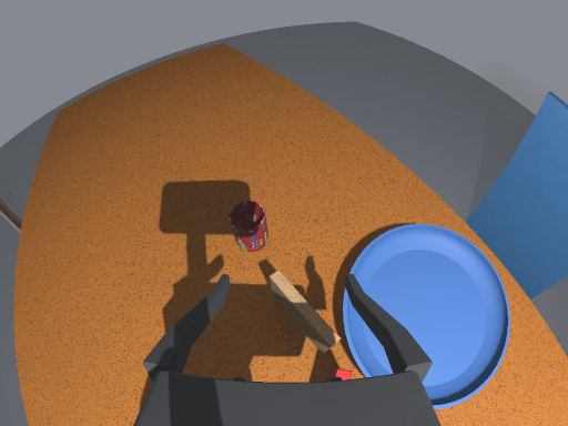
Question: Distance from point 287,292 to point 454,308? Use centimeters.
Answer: 18

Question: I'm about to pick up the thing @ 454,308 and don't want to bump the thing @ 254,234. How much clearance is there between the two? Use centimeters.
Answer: 9

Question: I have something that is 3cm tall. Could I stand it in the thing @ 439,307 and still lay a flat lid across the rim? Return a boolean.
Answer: False

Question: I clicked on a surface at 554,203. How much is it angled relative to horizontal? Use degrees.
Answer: 90

